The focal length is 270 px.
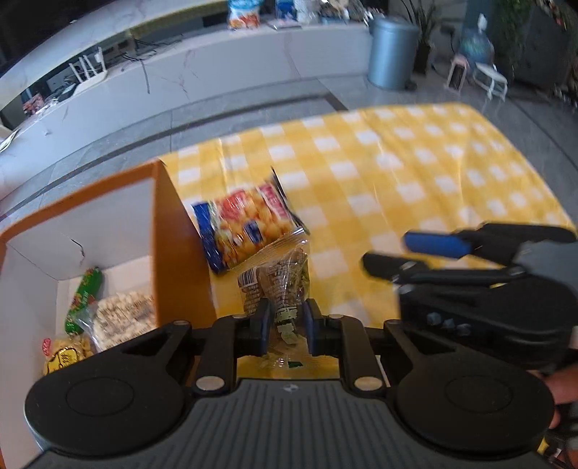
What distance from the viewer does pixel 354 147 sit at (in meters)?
0.33

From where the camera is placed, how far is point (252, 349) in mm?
98

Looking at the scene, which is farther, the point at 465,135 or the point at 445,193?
the point at 465,135

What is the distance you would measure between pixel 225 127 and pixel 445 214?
37.55 inches

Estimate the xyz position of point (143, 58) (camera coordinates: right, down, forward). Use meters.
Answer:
(-0.686, -0.859, 0.913)

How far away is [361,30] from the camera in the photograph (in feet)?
3.36

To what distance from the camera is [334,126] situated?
35.4cm

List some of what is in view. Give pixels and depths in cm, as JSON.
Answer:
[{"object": "pale packet", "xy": [125, 316], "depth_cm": 17.7}, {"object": "yellow checked cloth", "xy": [415, 170], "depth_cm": 30.6}, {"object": "green packet", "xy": [83, 299], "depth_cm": 19.3}, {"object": "box", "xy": [105, 231], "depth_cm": 20.2}]

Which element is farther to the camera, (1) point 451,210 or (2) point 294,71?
(2) point 294,71

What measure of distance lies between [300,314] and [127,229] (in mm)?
176

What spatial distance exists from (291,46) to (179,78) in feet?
1.80

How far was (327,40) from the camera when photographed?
1.05m

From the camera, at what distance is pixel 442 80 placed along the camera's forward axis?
4.221 ft

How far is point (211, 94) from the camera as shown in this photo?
3.716 feet

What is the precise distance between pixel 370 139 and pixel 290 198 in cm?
15.4

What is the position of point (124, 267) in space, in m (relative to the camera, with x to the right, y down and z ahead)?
(-0.172, 0.028, 0.243)

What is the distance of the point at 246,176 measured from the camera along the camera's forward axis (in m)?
0.31
